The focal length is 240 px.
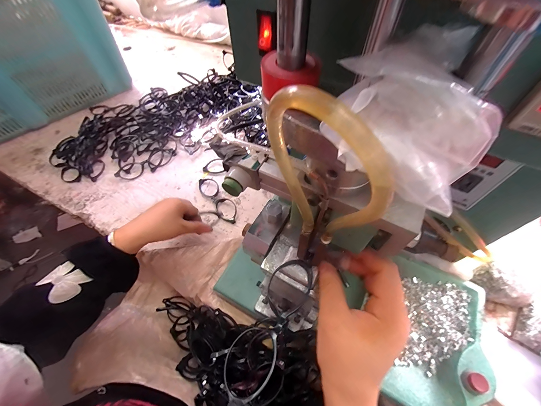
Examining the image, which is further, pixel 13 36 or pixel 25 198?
pixel 25 198

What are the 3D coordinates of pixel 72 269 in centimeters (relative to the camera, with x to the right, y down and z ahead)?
(-27.6, 9.3, 33.6)

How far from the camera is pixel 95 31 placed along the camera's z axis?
2.095 ft

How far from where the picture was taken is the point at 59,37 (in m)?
0.596

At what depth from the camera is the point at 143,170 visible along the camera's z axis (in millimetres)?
599

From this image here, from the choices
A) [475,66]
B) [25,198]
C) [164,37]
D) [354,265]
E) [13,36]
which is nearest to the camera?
[475,66]

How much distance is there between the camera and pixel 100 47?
67.0 centimetres

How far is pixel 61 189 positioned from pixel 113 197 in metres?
0.131

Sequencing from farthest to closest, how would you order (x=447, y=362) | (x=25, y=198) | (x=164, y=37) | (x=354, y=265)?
(x=25, y=198) → (x=164, y=37) → (x=447, y=362) → (x=354, y=265)

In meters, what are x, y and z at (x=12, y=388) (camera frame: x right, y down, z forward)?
(-0.257, 0.184, 0.240)

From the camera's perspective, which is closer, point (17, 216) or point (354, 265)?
point (354, 265)

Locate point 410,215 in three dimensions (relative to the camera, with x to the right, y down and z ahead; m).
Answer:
(0.095, 0.009, 0.163)

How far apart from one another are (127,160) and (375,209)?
637 millimetres

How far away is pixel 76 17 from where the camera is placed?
588 millimetres

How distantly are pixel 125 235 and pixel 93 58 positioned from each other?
61.5 cm

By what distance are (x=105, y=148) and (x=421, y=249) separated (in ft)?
2.417

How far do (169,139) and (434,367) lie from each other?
711 millimetres

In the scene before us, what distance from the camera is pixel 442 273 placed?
0.375 meters

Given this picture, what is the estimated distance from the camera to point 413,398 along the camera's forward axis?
0.296 meters

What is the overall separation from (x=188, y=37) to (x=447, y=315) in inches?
46.01

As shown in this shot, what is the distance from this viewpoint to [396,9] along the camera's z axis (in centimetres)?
9.8

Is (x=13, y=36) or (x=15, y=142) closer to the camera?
(x=13, y=36)

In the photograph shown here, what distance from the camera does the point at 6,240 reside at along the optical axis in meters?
1.296
